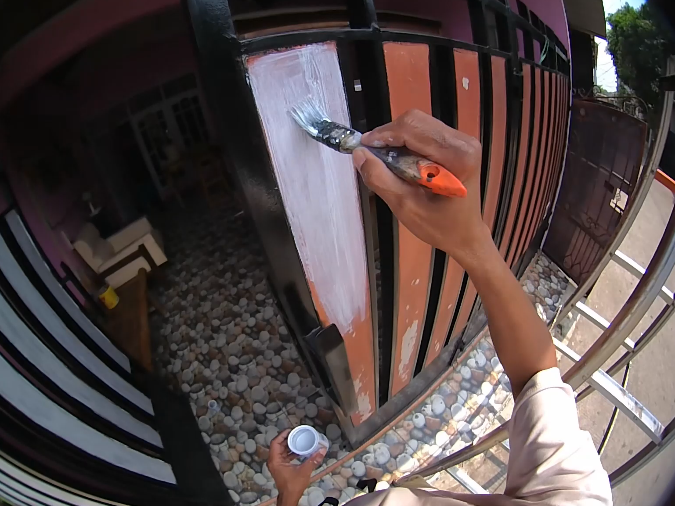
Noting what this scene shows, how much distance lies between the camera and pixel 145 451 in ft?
2.35

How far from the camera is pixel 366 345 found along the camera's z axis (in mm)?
516

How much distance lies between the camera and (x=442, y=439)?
1.10 meters

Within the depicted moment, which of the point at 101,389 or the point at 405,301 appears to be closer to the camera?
the point at 405,301

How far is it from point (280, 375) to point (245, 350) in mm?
320

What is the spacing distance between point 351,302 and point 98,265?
8.755 ft

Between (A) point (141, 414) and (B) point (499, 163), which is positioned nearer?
(B) point (499, 163)

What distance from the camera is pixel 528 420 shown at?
193 mm

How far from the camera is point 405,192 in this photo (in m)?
0.17

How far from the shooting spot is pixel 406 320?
58.7 cm

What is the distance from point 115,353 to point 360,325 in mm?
1087

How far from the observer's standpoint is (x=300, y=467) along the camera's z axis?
34.3cm

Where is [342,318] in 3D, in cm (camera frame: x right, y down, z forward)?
(0.9, 10.2, 41.5)

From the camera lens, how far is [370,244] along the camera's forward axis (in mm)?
370

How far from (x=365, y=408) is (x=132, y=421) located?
2.807ft

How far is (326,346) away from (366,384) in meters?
0.39

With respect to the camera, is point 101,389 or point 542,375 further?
point 101,389

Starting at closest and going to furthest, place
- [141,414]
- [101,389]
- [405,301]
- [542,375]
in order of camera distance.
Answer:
1. [542,375]
2. [405,301]
3. [101,389]
4. [141,414]

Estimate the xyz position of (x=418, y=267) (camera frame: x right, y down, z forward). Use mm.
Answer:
(155, 27, 498)

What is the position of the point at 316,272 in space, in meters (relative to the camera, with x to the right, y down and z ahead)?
(-0.026, 0.024, 0.331)

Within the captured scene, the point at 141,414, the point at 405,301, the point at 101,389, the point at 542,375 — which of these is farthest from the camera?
the point at 141,414

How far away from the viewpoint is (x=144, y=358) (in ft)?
3.87

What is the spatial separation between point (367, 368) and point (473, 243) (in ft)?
1.59
